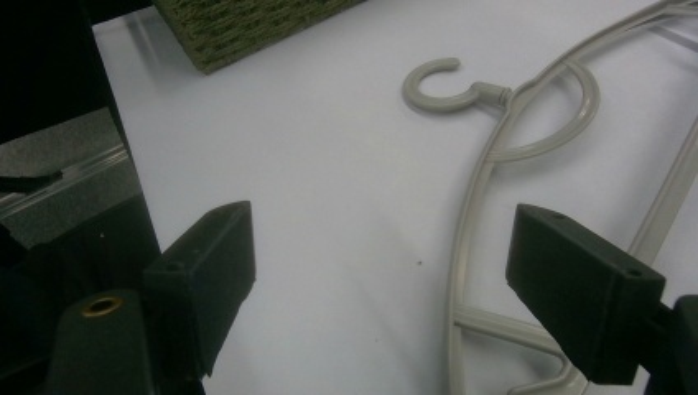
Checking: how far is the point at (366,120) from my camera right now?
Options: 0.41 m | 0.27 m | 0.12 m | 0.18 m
0.27 m
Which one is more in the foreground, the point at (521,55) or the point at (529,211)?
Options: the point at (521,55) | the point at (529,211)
the point at (529,211)
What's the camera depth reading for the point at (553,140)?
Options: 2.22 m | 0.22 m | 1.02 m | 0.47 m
0.22 m
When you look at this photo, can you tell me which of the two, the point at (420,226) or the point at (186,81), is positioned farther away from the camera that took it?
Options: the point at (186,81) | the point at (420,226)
the point at (186,81)
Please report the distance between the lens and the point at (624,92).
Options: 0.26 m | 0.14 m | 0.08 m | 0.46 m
0.26 m
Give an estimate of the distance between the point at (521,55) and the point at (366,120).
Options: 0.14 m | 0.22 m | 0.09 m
0.14 m
